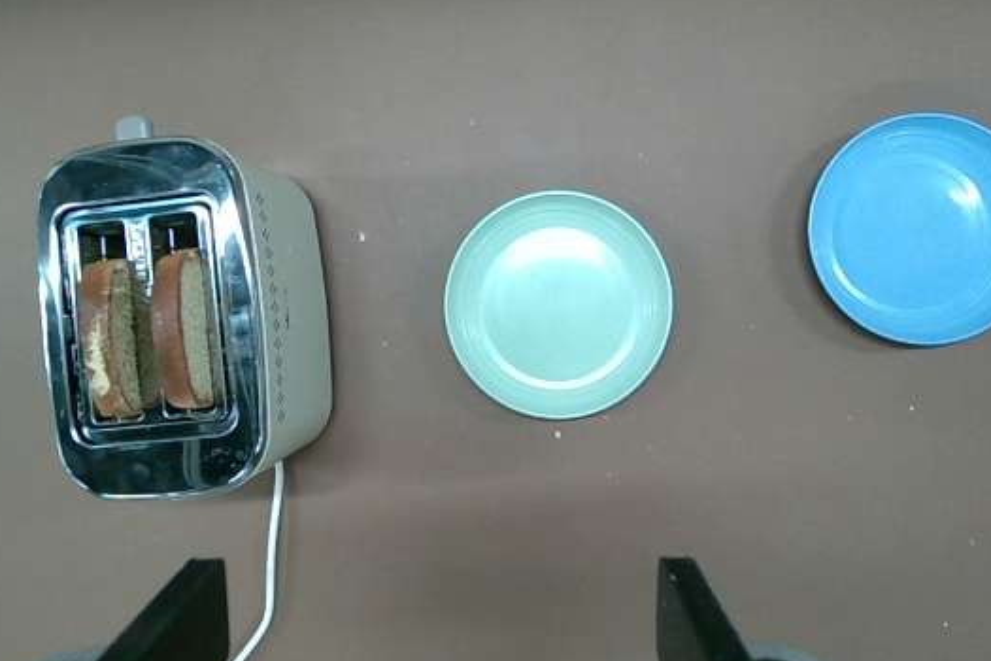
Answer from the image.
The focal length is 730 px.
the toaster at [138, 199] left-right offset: 23cm left
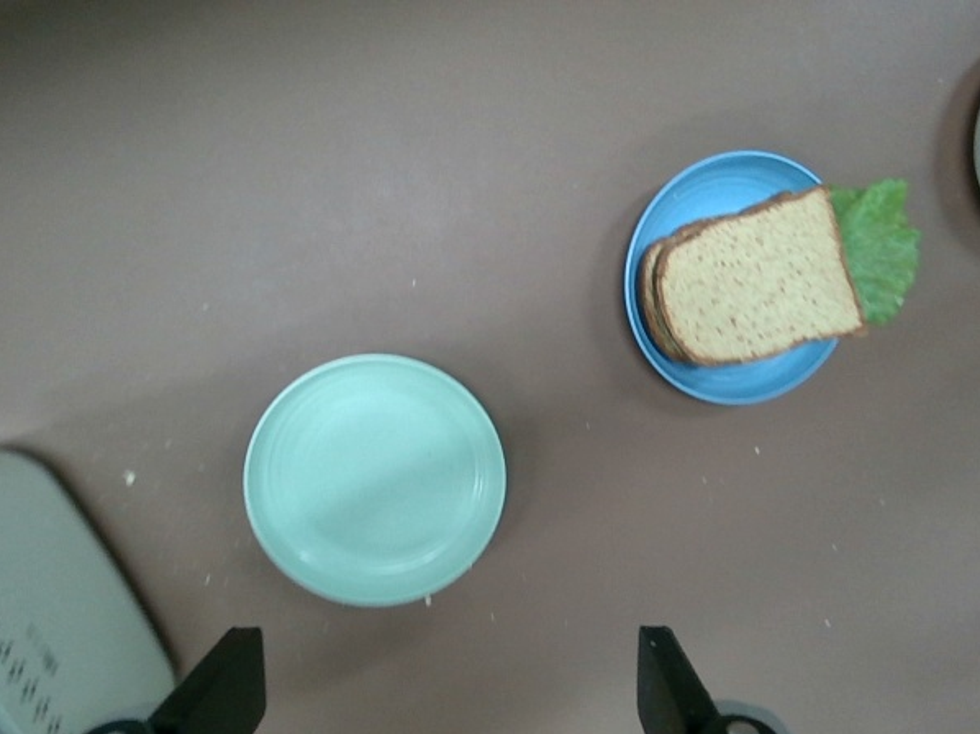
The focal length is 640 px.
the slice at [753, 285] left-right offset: 20cm right
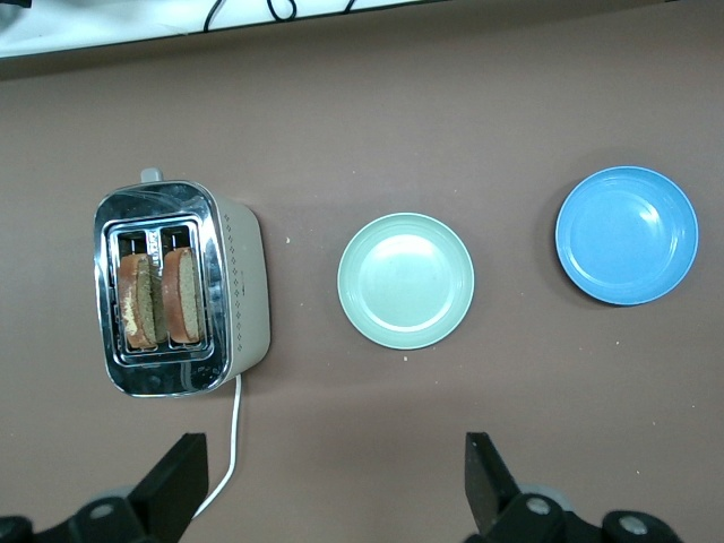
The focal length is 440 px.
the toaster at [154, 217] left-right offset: 23cm left
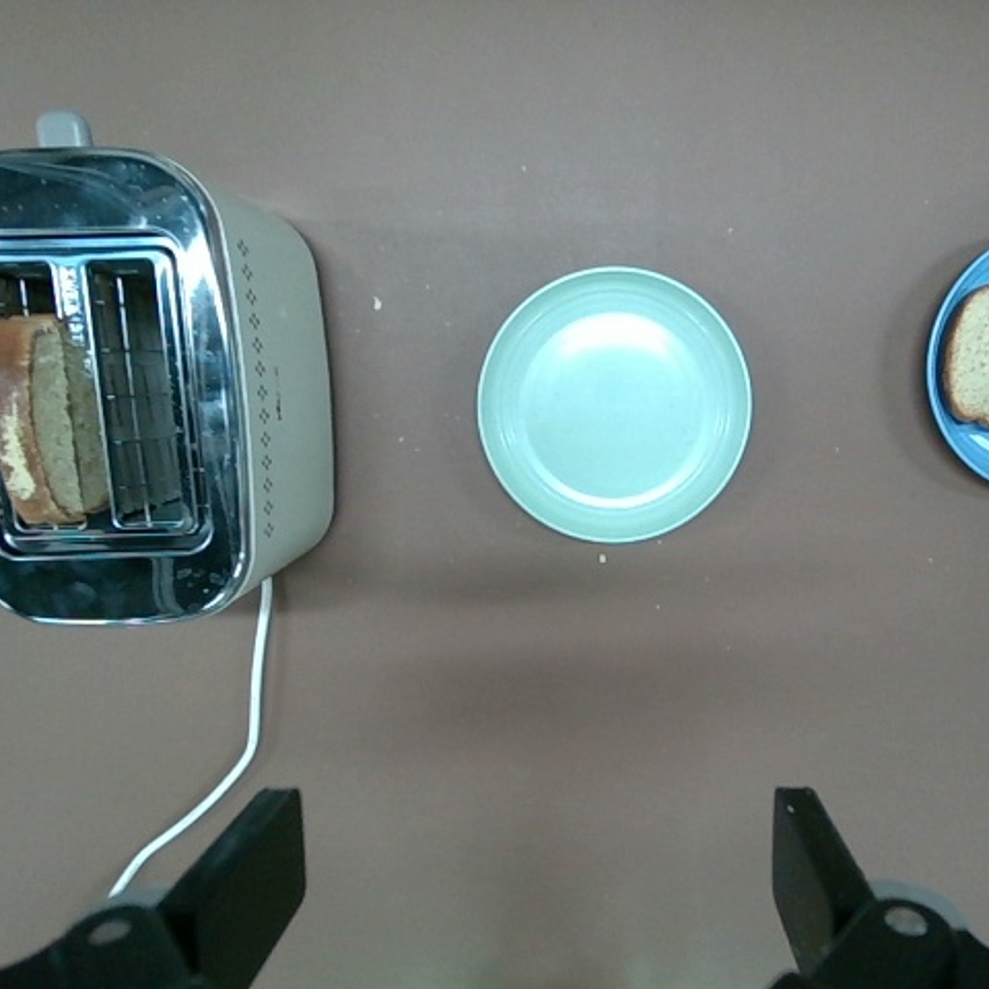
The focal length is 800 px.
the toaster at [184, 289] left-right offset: 20cm left
